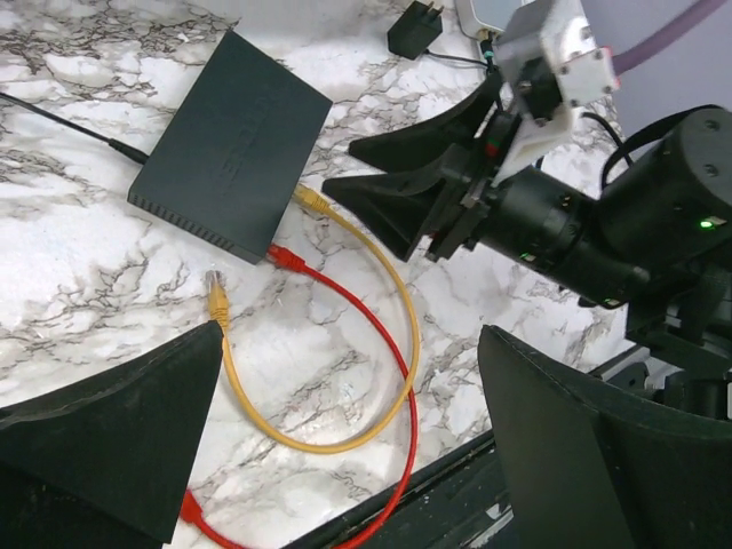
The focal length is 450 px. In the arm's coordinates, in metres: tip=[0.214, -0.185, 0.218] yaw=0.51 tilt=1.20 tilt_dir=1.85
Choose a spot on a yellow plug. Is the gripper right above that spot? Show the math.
Yellow plug: pixel (217, 294)
Spot straight below the gripper: (213, 371)
Offset right in the image ≈ -0.005 m
Offset up in the image ≈ 0.052 m
Image right, in the arm's axes = (cos(yaw), sin(yaw)) = (cos(0.51), sin(0.51)) = (0.873, 0.488)
Image up, in the arm's axes = (-sin(yaw), cos(yaw)) = (-0.488, 0.873)
Move = offset right · image right + offset up · image up = -0.005 · (0.873, 0.488) + 0.052 · (-0.488, 0.873) = (-0.030, 0.043) m
New position = tip + move = (0.214, -0.185) + (-0.030, 0.043) = (0.184, -0.142) m
Distance to move = √((-0.030)² + 0.043²) = 0.052 m
Lined up (within 0.02 m)? 0.052 ≥ 0.02, so no
